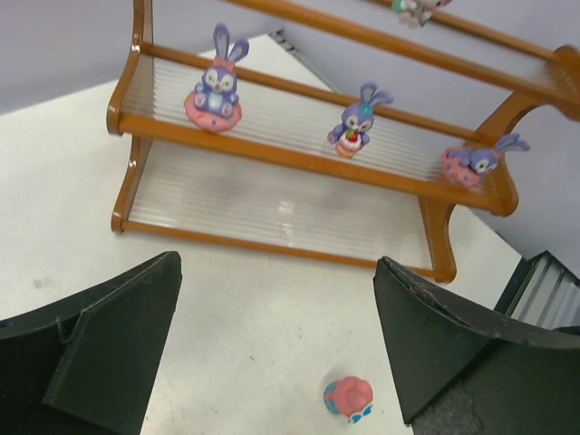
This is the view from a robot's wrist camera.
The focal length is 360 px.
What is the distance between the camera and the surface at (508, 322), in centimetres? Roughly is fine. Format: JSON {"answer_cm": 8}
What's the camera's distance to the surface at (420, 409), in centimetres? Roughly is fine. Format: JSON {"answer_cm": 10}
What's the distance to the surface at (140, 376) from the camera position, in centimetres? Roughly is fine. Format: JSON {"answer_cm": 11}
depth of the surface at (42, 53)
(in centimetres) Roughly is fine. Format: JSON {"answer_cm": 51}
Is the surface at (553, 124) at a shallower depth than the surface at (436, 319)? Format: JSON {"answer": false}
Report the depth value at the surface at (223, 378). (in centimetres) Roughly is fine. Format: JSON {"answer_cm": 41}
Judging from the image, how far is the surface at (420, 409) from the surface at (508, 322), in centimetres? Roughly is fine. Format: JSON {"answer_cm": 4}
